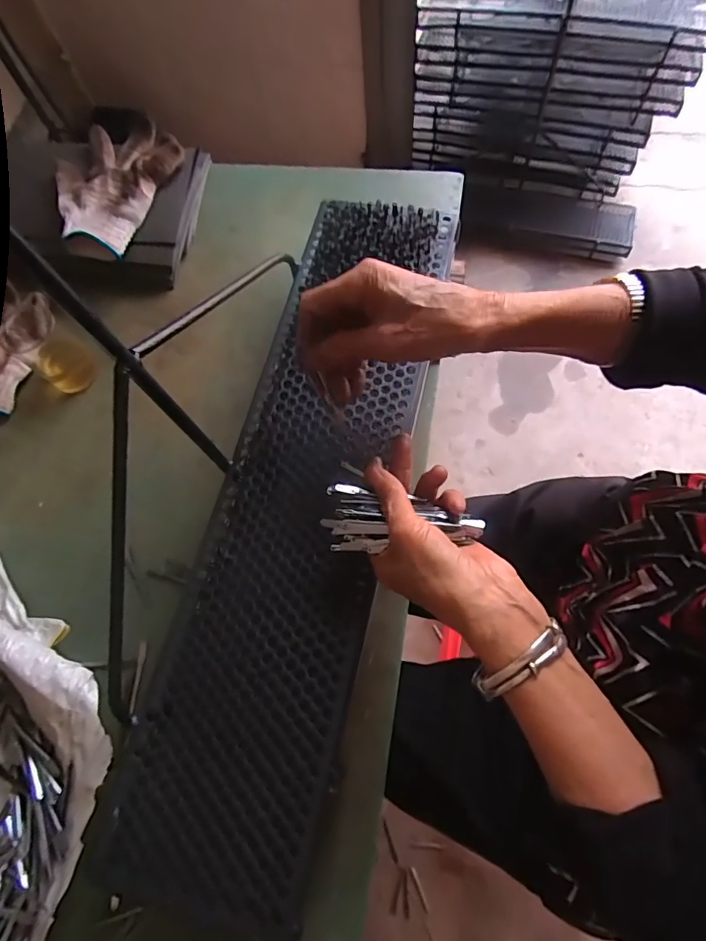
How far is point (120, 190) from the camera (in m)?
0.55
